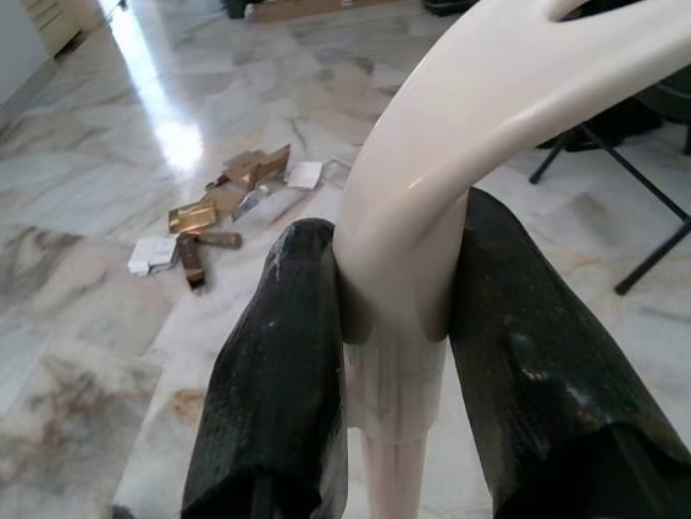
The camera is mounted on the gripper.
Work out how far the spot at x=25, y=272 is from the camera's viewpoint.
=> 132.9 centimeters.
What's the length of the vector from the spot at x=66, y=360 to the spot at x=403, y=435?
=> 116.8 centimeters.
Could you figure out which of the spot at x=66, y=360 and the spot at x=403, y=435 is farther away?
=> The spot at x=66, y=360.
